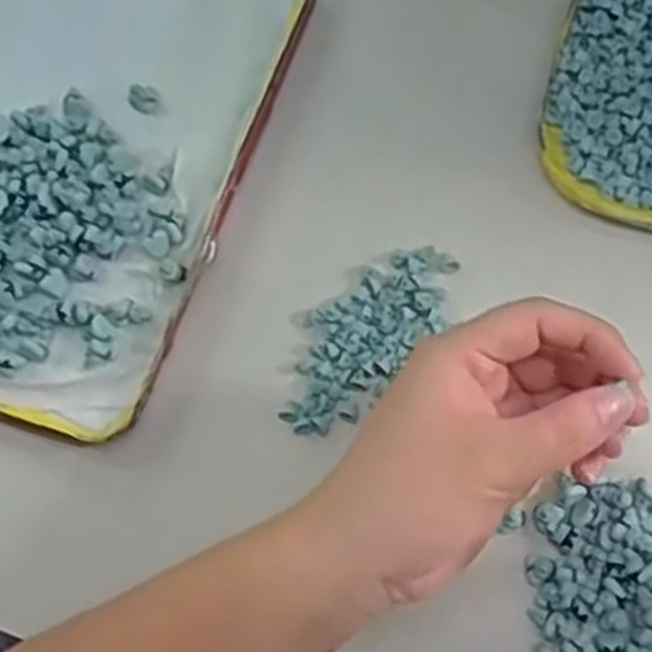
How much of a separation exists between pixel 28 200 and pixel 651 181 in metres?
0.280

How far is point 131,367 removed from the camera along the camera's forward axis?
437 mm

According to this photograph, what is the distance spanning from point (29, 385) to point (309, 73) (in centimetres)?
19.2

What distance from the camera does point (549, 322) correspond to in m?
0.322

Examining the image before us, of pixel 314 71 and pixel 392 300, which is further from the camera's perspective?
pixel 314 71

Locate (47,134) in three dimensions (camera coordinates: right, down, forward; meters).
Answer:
(-0.125, -0.088, 0.472)

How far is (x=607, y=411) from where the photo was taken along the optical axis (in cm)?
31.1

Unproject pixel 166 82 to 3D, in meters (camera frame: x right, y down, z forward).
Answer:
(-0.072, -0.114, 0.474)

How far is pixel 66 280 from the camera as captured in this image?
0.454 metres

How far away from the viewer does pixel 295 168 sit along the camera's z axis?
0.457 meters

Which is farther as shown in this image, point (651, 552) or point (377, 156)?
point (377, 156)

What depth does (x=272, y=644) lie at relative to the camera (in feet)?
1.085

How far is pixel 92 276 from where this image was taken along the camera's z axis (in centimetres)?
45.5

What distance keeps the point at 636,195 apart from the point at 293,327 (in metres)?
0.162

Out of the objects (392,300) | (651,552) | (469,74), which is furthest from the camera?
(469,74)

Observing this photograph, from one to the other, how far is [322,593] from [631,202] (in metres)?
0.215

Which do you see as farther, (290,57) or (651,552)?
(290,57)

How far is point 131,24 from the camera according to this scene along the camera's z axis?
479 mm

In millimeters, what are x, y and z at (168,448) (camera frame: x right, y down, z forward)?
(-66, 53, 430)

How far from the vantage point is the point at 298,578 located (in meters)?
0.319

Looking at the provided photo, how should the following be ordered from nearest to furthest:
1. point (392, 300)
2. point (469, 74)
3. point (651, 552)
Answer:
point (651, 552)
point (392, 300)
point (469, 74)

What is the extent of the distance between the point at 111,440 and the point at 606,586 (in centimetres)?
21.7

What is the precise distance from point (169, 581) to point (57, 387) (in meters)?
0.133
